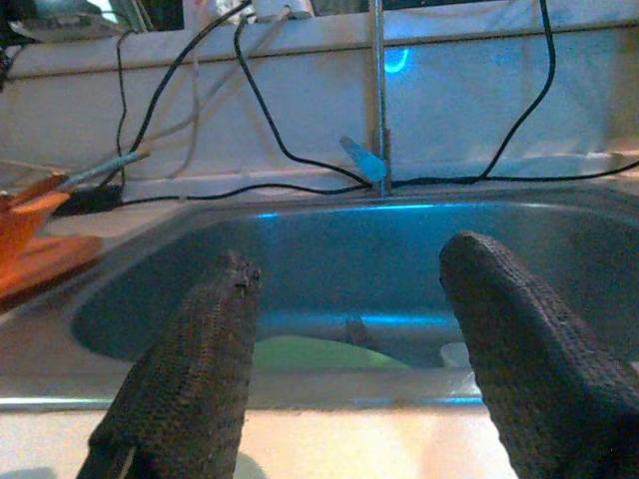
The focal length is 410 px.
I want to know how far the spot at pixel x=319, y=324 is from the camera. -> I'd estimate 54.3 centimeters.
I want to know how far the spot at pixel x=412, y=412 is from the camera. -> I'd estimate 14.8 centimeters.
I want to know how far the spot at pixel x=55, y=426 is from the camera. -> I'd estimate 16.0 centimeters.
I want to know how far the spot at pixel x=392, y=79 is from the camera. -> I'd estimate 54.4 centimeters.
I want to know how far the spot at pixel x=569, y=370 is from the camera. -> I'd estimate 5.9 centimeters.
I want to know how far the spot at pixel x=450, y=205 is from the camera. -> I'd estimate 50.0 centimeters.
